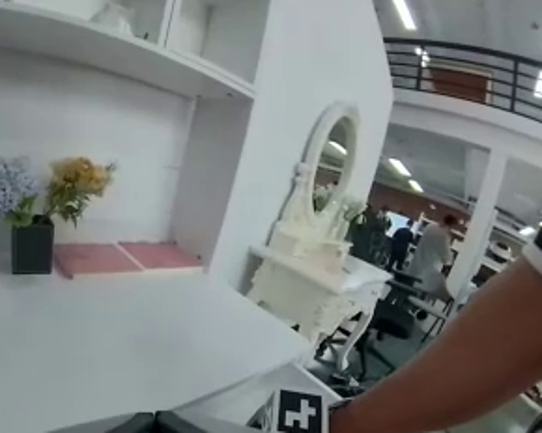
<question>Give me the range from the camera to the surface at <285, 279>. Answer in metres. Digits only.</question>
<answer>1.295</answer>
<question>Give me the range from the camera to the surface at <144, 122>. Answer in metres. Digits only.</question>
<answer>0.768</answer>
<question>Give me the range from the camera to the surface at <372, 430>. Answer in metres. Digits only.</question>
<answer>0.275</answer>
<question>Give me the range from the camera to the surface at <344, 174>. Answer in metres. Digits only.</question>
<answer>1.926</answer>
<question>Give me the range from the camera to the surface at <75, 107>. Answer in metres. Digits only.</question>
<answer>0.597</answer>
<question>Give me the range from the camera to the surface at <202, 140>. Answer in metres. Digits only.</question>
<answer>0.863</answer>
